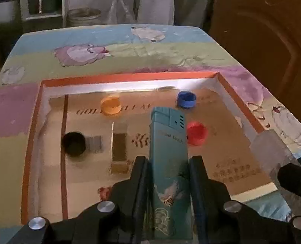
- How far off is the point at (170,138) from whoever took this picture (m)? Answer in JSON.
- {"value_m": 0.133}
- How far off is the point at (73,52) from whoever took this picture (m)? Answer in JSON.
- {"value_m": 0.465}
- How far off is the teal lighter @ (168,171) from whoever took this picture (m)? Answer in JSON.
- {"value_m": 0.120}
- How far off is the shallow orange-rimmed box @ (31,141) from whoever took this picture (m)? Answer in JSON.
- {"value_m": 0.244}
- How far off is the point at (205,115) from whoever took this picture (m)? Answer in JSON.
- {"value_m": 0.339}
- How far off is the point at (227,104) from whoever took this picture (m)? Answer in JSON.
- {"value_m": 0.359}
